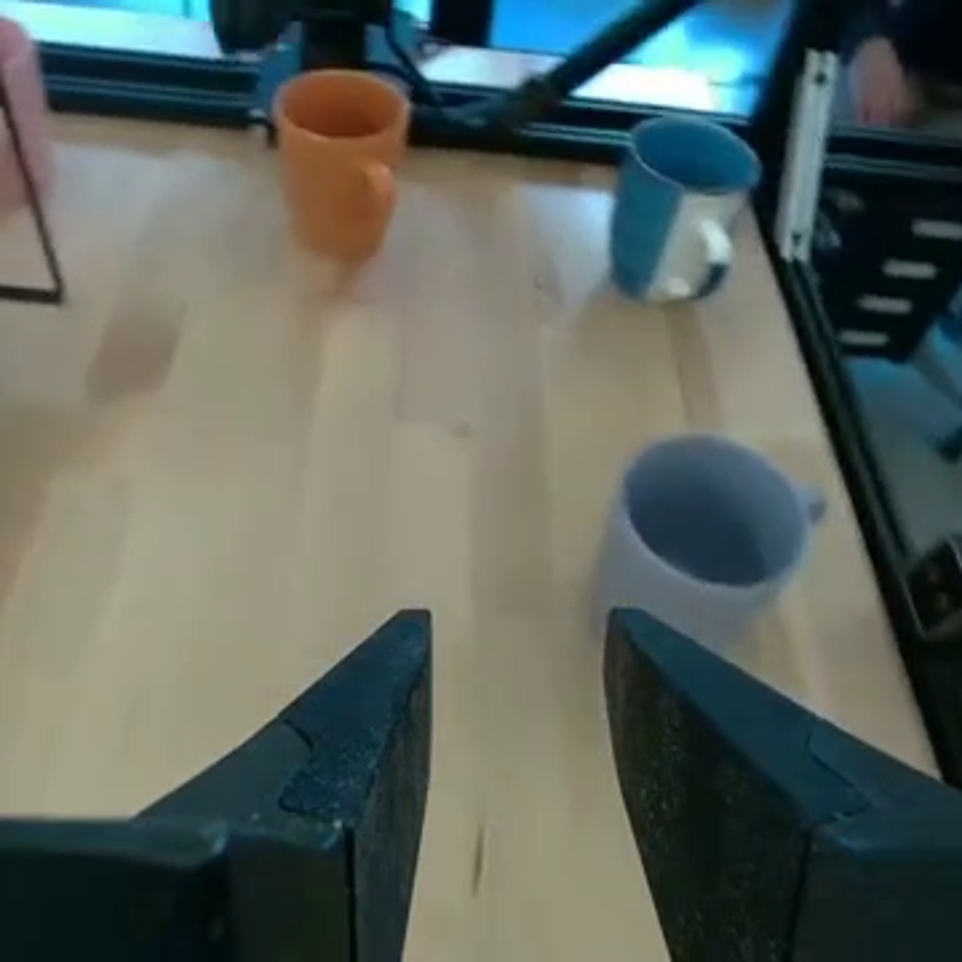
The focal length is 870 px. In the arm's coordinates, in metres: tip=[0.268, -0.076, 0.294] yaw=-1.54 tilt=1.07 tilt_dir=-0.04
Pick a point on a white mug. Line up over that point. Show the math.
White mug: at (709, 525)
Spot straight below the gripper: below the image
Error right in the image ≈ 0.161 m
Error up in the image ≈ 0.225 m
Image right, in the arm's axes = (cos(yaw), sin(yaw)) = (cos(-1.54), sin(-1.54)) = (0.031, -1.000)
Image up, in the arm's axes = (-sin(yaw), cos(yaw)) = (1.000, 0.031)
Move = error right · image right + error up · image up = 0.161 · (0.031, -1.000) + 0.225 · (1.000, 0.031) = (0.230, -0.154) m
Target = tip + move = (0.268, -0.076) + (0.230, -0.154) = (0.498, -0.230) m
Length of the move = √(0.230² + (-0.154)²) = 0.277 m
Lined up already (within 0.02 m)? 0.277 ≥ 0.02, so no
